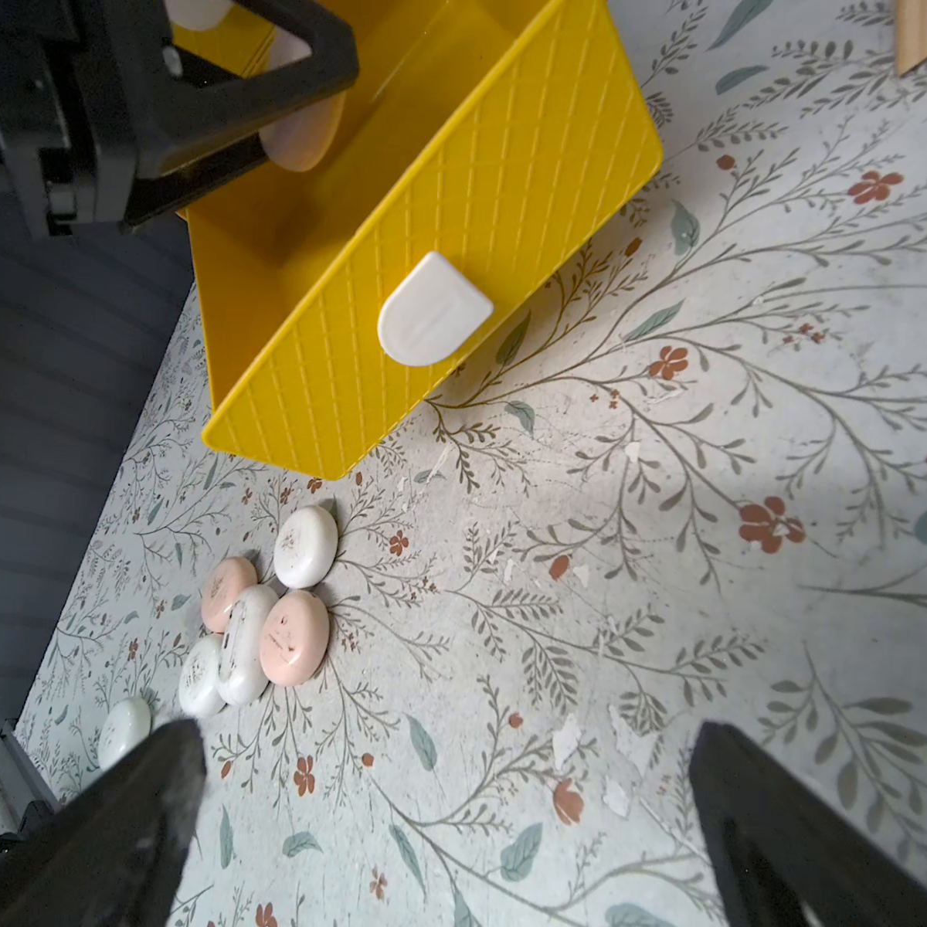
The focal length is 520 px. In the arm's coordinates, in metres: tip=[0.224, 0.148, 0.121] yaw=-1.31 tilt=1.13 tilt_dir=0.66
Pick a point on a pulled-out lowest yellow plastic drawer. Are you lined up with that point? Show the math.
Pulled-out lowest yellow plastic drawer: pixel (497, 143)
Where the gripper would land if it went straight down: (676, 765)
Gap right in the picture ≈ 0.020 m, after correcting for the viewing angle (in raw pixels, the point is left of the landing spot)
Gap up in the picture ≈ 0.148 m
Picture right, in the arm's axes = (cos(yaw), sin(yaw)) = (cos(-1.31), sin(-1.31)) = (0.258, -0.966)
Picture up, in the arm's axes = (-sin(yaw), cos(yaw)) = (0.966, 0.258)
Move = gap right × picture right + gap up × picture up = 0.020 × (0.258, -0.966) + 0.148 × (0.966, 0.258) = (0.148, 0.019) m
New position = tip + move = (0.224, 0.148) + (0.148, 0.019) = (0.372, 0.167) m
Length of the move = √(0.148² + 0.019²) = 0.149 m
Lined up (within 0.02 m)? 0.149 ≥ 0.02, so no
